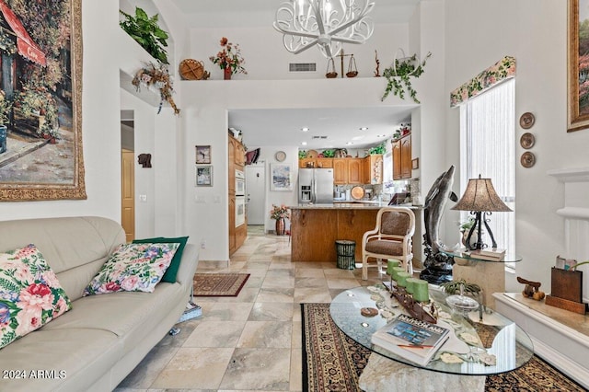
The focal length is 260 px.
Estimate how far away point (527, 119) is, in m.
2.279
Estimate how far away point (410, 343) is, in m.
1.203
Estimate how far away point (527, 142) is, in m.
2.279
